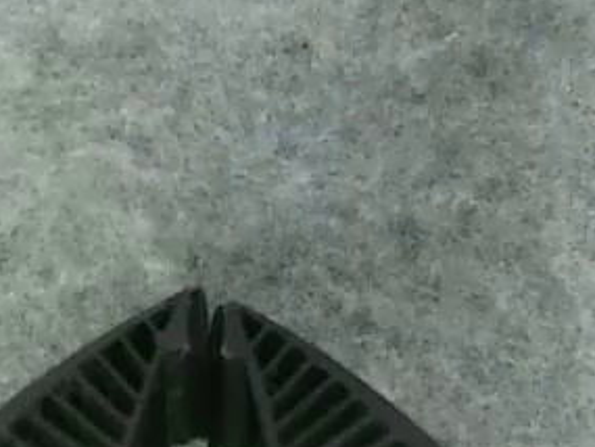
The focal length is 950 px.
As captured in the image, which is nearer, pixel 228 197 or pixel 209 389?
pixel 209 389

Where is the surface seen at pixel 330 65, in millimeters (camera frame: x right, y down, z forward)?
(5, -25, 151)

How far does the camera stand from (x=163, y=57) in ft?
0.476

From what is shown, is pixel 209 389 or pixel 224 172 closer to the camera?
pixel 209 389

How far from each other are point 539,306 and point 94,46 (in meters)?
0.082

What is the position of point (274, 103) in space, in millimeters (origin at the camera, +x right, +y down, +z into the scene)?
(-4, -19, 148)

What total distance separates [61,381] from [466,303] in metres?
0.071

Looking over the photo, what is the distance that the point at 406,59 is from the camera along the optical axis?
0.504 ft

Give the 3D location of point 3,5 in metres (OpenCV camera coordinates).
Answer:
(-0.045, -0.033, 0.141)

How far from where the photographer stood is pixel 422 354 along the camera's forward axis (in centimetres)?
15.1

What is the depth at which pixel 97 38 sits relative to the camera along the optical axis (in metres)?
0.143

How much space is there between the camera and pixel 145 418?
106 mm

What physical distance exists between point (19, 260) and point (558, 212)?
0.282 ft

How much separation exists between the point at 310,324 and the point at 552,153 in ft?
0.162

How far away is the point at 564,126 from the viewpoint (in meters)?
0.159

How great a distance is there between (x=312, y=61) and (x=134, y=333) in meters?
0.056

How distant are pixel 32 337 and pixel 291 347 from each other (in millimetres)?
44

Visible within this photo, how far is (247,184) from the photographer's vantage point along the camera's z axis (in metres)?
0.146

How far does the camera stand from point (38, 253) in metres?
0.139

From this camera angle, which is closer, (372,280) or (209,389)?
(209,389)

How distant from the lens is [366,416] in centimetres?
10.3
